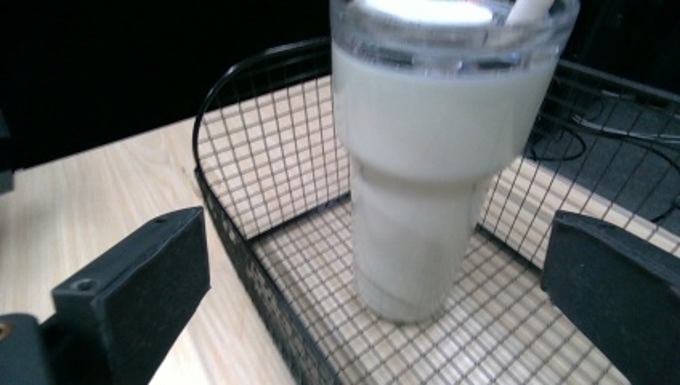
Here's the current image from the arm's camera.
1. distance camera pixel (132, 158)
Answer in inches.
Roughly 17.1 in.
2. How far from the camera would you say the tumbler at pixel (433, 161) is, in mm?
It's about 141 mm away.
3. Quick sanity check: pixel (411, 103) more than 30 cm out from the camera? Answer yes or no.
No
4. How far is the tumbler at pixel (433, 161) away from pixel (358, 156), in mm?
Looks like 36 mm.
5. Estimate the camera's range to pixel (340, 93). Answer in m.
About 0.151 m.
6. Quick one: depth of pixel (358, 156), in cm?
The camera is 16.1 cm from pixel (358, 156).
